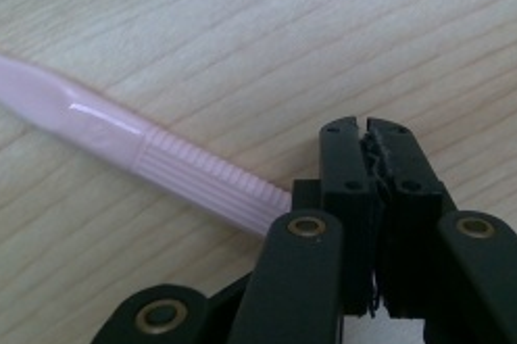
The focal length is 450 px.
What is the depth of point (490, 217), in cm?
7.5
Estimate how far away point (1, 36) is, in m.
0.10
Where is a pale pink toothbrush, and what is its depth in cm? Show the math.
Pixel: (99, 134)
Edges: (65, 138), (88, 91)
Span in the image = √((88 - 65)² + (138 - 91)²) = 52 px
Physical span ≈ 1.2 cm
Depth = focal length × physical span / span in the image = 450 × 1.2 / 52 = 10.4 cm
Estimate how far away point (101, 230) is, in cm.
10.5
